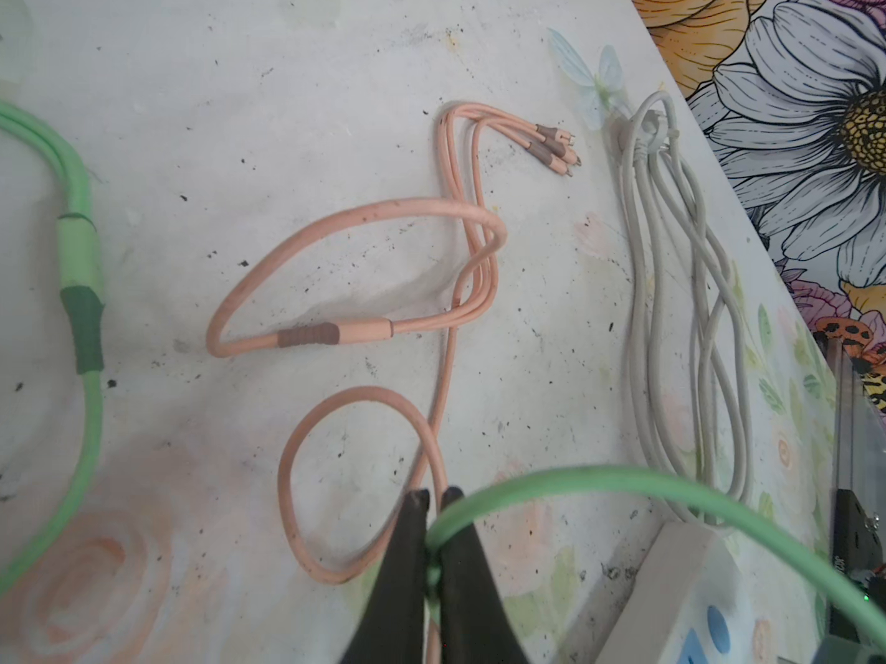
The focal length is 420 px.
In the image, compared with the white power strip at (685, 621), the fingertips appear higher.
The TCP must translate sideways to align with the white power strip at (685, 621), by 116 millimetres right.
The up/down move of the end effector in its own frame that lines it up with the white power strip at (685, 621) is 130 millimetres down.
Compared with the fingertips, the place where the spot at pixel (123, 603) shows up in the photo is lower.
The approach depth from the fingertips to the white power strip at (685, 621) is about 43 millimetres.
